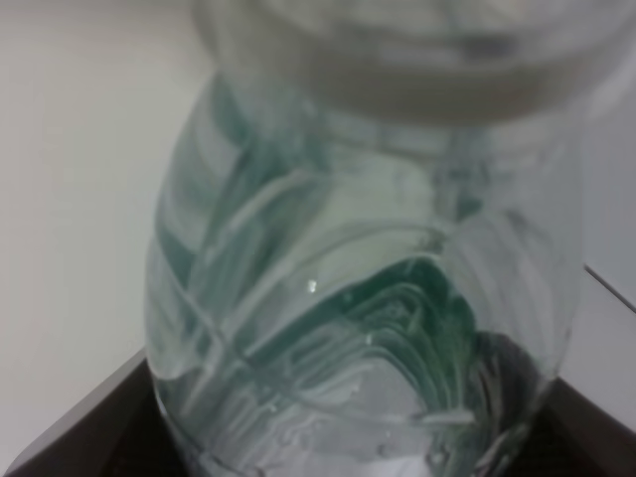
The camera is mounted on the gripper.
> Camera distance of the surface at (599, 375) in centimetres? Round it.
32cm.
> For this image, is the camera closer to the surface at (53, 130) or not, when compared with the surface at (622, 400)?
Yes.
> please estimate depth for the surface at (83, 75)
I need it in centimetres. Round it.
21cm.
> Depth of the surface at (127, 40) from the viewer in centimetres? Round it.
21cm.
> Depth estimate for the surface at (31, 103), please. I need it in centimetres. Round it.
20cm.
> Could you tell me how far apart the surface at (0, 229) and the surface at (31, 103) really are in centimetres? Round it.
5cm.
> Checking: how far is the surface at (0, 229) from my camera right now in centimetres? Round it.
21cm.
